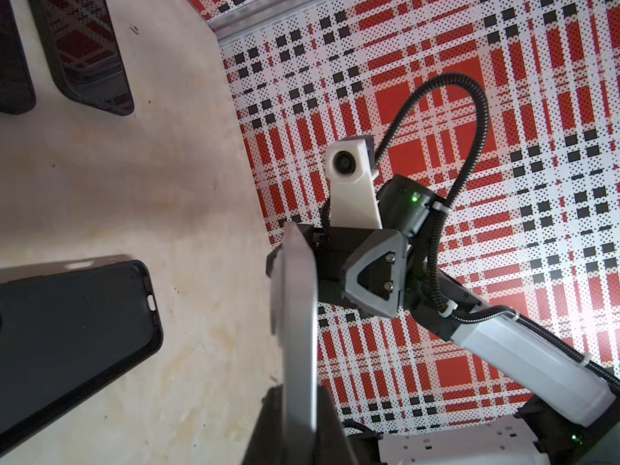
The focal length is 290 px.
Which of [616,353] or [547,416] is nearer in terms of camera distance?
[547,416]

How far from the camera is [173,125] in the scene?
14.11 inches

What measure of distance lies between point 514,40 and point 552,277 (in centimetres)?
45.6

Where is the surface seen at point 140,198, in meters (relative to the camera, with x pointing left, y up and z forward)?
(0.162, 0.030, 0.268)

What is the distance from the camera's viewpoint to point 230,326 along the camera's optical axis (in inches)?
15.13

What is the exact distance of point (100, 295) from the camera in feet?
0.662

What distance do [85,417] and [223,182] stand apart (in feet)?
1.147

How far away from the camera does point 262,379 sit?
44.9 centimetres

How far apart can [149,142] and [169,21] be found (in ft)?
0.735

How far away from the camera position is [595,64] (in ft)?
1.920

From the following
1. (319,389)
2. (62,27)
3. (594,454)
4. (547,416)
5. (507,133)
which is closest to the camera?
(319,389)

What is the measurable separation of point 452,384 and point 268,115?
29.20 inches

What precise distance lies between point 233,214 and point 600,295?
75.9 cm

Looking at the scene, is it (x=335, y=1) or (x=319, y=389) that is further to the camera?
(x=335, y=1)

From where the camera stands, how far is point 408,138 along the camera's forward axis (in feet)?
2.101

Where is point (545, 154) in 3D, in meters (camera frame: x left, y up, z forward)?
(-0.471, 0.147, 0.612)

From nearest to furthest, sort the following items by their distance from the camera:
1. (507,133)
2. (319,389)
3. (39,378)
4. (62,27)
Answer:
1. (319,389)
2. (39,378)
3. (62,27)
4. (507,133)

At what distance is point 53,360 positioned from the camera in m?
0.162

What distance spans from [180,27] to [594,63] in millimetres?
752

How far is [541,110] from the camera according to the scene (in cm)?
60.4

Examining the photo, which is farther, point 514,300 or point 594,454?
point 514,300

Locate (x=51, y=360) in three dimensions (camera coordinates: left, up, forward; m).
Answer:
(0.151, -0.070, 0.160)

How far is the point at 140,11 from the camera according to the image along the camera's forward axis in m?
0.343
